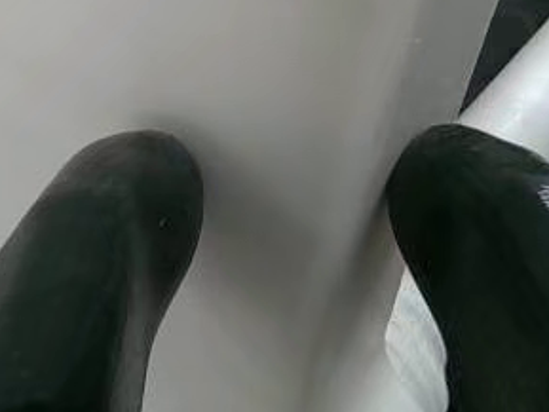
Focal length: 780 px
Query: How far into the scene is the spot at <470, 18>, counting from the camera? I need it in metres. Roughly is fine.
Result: 0.09 m.
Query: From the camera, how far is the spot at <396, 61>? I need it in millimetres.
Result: 82 mm.
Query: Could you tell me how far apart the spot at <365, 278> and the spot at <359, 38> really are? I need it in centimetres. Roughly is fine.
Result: 4 cm.
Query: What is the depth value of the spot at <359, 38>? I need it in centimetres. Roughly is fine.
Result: 8 cm.
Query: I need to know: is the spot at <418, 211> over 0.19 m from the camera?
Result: No.
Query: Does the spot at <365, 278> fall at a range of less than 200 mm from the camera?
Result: Yes.
